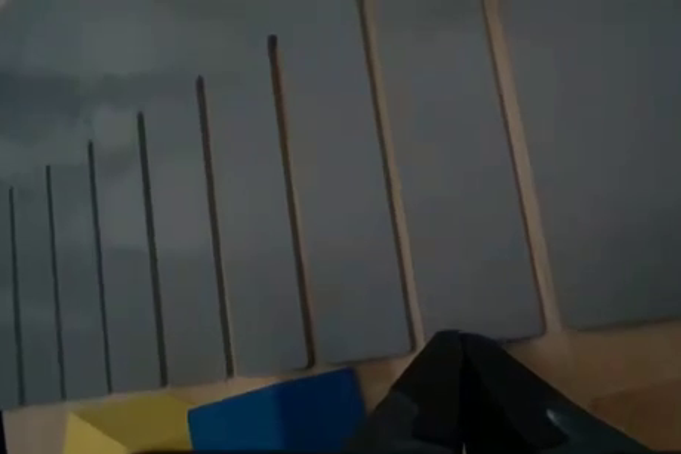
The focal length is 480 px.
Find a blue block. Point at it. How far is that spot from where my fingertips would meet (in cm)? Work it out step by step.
Where the fingertips would meet: pixel (459, 351), depth ~ 10.9 cm
Blue block: pixel (301, 414), depth ~ 9.7 cm
Ahead = object depth - fingertip depth = 9.7 - 10.9 = -1.2 cm
Right of the fingertips ~ -3.3 cm
Down from the fingertips ~ 1.1 cm
Distance = sqrt(ahead**2 + right**2 + down**2) = sqrt((-1.2)**2 + (-3.3)**2 + 1.1**2) = 3.7 cm
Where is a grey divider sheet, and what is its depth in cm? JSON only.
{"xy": [659, 241], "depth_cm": 7.8}
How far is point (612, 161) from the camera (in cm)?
8.1
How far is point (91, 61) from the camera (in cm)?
15.1
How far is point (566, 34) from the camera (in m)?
0.085
